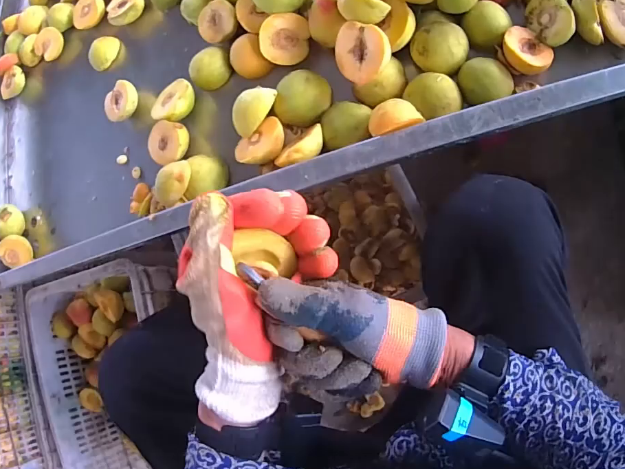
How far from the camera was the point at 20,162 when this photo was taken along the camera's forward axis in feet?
2.033

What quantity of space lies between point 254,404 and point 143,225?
0.820 ft

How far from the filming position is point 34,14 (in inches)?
22.90

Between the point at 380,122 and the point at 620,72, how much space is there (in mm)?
260

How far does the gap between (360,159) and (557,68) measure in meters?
0.250

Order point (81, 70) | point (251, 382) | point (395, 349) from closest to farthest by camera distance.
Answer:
point (395, 349)
point (251, 382)
point (81, 70)

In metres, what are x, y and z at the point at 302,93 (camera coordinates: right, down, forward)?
(-0.009, -0.149, 0.429)

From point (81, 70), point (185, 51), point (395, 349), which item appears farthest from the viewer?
point (81, 70)

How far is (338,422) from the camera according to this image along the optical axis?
80.9cm

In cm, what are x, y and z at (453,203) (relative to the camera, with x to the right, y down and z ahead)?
(11.3, -2.4, 32.4)

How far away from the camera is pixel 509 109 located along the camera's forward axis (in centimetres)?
34.8

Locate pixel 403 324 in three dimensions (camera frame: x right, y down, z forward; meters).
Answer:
(0.064, 0.062, 0.286)

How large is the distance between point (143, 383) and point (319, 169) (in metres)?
0.314

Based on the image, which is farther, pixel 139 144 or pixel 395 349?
pixel 139 144

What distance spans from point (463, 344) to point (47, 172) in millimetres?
642

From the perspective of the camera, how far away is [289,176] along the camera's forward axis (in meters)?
0.405

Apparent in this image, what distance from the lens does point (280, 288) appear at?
0.924 feet

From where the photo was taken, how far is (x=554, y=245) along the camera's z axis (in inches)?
12.25

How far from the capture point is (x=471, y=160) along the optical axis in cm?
76.7

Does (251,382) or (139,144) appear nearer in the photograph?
(251,382)

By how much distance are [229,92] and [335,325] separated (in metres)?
0.360

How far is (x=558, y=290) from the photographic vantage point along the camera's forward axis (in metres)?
0.300
